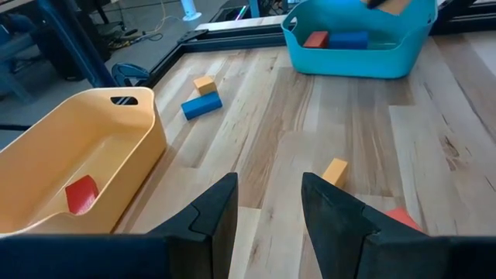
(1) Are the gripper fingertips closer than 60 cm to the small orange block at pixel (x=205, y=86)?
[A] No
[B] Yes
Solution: B
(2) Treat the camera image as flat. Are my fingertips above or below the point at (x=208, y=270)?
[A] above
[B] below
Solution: A
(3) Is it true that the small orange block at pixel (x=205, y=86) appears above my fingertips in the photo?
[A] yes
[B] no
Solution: A
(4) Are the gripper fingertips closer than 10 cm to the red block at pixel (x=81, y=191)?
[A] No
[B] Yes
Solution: A
